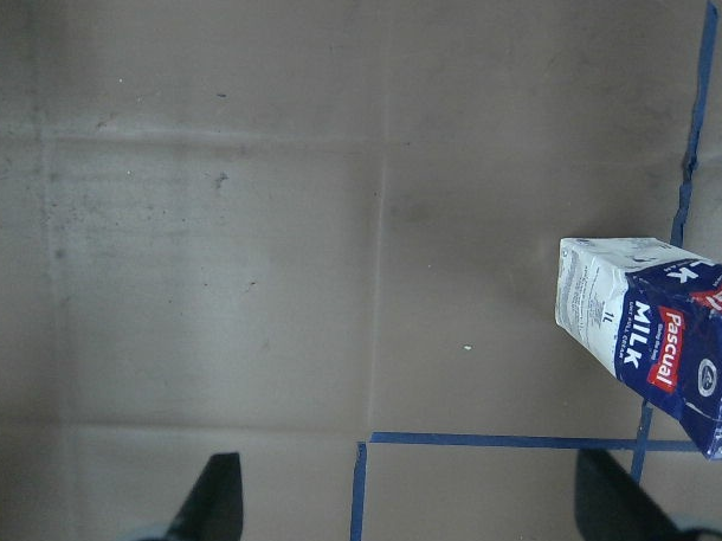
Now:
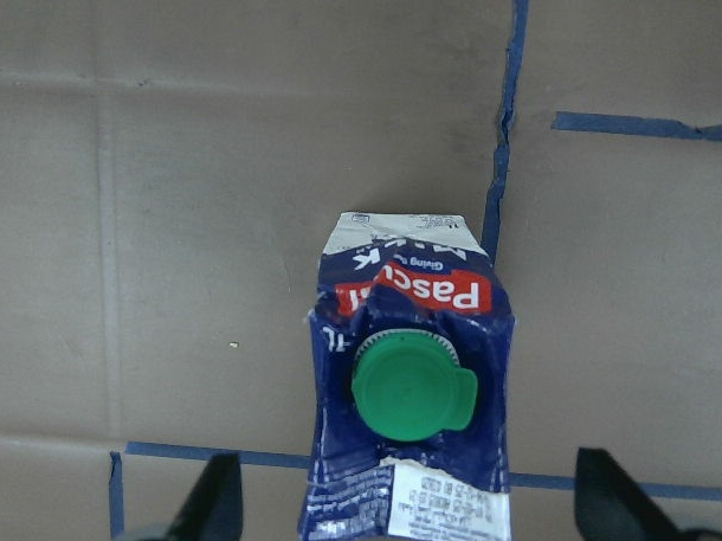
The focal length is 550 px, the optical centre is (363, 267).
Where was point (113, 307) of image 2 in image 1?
[371, 321]
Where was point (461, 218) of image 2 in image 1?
[656, 239]
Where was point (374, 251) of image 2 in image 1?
[684, 269]
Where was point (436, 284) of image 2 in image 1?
out of view
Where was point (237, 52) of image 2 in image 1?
[487, 118]
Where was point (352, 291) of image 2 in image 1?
[707, 297]
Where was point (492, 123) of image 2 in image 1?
[680, 166]
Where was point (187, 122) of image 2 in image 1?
[444, 172]
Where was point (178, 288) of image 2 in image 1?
[426, 303]
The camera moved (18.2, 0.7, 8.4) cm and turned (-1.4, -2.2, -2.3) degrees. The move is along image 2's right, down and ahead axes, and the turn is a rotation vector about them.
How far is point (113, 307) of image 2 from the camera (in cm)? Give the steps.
Match in image 1: (371, 321)
Lens distortion: small
Without the rotation = (371, 321) rotated by (1.4, 2.2, 2.3) degrees = (390, 308)
Disparity in x = 390 - 113 = 277 px
Pixels from centre = 390 - 363 = 27 px
Depth = (focal length * move right - pixels from centre * move ahead) / disparity = (550 * 18.2 - 27 * 8.4) / 277 = (10010 - 226.8) / 277 = 9783.2 / 277 = 35.3 cm
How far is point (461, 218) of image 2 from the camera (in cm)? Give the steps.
Match in image 1: (656, 239)
Lens distortion: small
Without the rotation = (656, 239) rotated by (1.4, 2.2, 2.3) degrees = (685, 237)
Disparity in x = 685 - 461 = 224 px
Pixels from centre = 685 - 363 = 322 px
Depth = (focal length * move right - pixels from centre * move ahead) / disparity = (550 * 18.2 - 322 * 8.4) / 224 = (10010 - 2704.8) / 224 = 7305.2 / 224 = 32.6 cm
